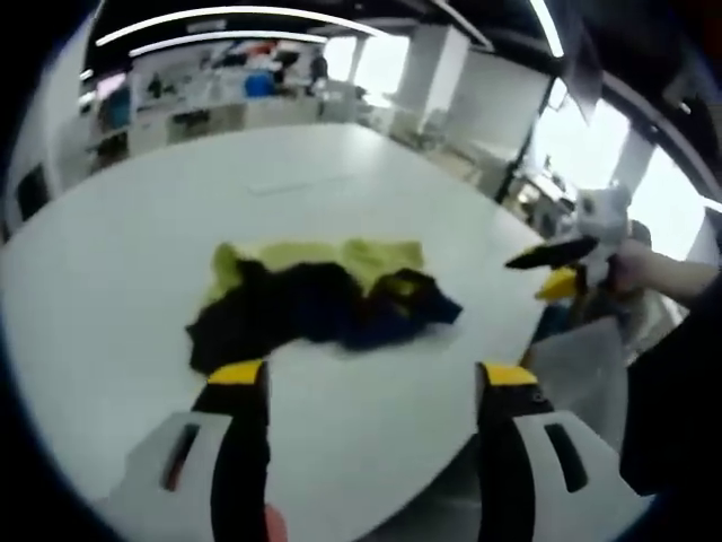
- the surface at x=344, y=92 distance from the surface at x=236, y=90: 41.8 in
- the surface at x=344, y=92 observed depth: 73.7 in
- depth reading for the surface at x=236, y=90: 61.2 in
